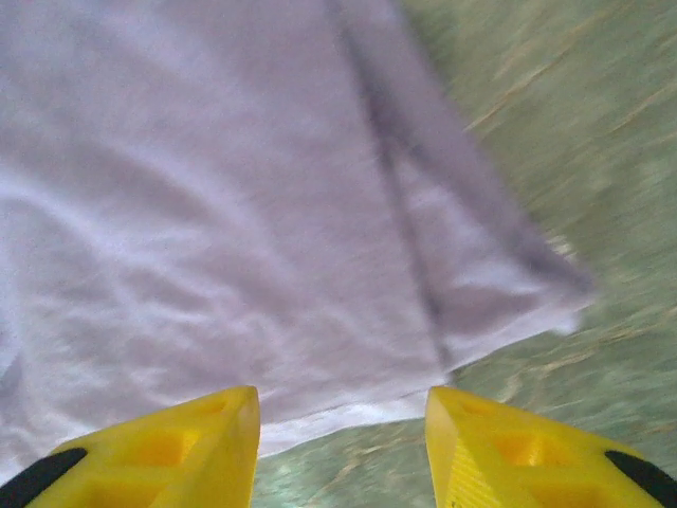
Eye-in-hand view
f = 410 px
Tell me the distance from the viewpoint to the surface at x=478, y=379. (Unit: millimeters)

149 mm.

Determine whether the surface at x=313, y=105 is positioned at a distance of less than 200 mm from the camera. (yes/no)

Yes.

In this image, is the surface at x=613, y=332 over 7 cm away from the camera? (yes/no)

Yes.

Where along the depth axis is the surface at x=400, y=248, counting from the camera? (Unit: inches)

5.2 in.

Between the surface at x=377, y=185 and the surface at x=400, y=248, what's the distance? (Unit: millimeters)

22 mm.

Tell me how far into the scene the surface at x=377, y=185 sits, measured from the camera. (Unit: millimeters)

124 mm.

